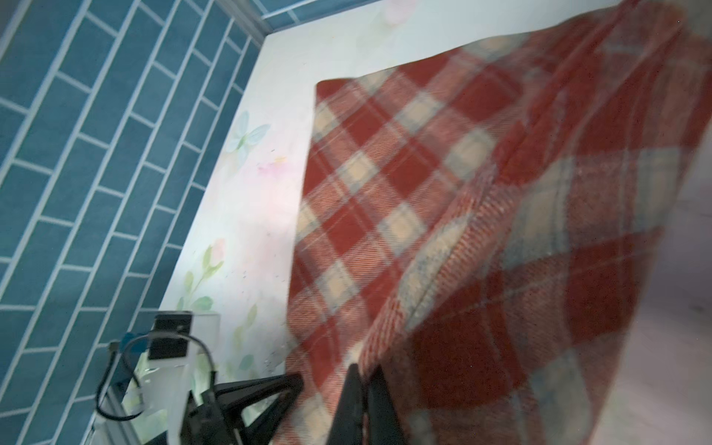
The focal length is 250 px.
Can you tell how much farther the camera is from point (x=400, y=52) than from point (x=273, y=398), in m? Number only. 0.083
Relative to point (x=313, y=381), how far back does point (x=139, y=163) sit, in m? Number only. 0.187
Between point (x=400, y=52) and point (x=273, y=398), what's the distance, in m? Number only. 0.402
Now determine: point (x=213, y=151) or point (x=294, y=69), which is farther from the camera? point (x=213, y=151)
Is point (x=340, y=379) less than 0.5 metres away from where the picture was taken? True or false? True.
Could you tell me how far apart point (x=139, y=163) and point (x=340, y=379) really are, in m? Number only. 0.487
